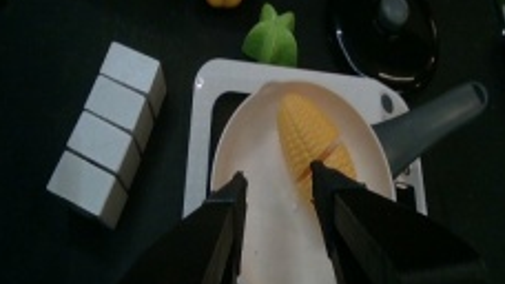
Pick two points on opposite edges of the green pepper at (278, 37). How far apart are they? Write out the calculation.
Actual size ~ 3.7 cm
Opposite edges: (252, 29), (296, 43)
Size in pixels = sqrt((296 - 252)**2 + (43 - 29)**2) = 46 px
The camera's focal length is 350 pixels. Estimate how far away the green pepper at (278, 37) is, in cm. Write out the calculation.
Depth = focal length * actual size / size in pixels = 350 * 3.7 / 46 = 28.2 cm
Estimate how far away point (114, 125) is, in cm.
22.6
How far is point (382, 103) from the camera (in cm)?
27.1
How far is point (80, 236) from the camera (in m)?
0.233
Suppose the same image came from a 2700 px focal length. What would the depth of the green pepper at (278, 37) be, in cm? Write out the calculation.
Depth = focal length * actual size / size in pixels = 2700 * 3.7 / 46 = 217.2 cm
